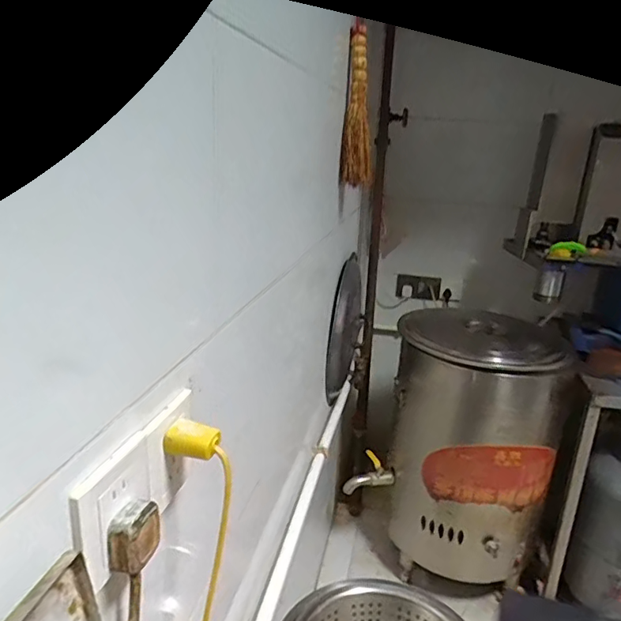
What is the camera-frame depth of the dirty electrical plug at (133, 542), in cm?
38.5
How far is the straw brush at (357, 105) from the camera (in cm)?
121.9
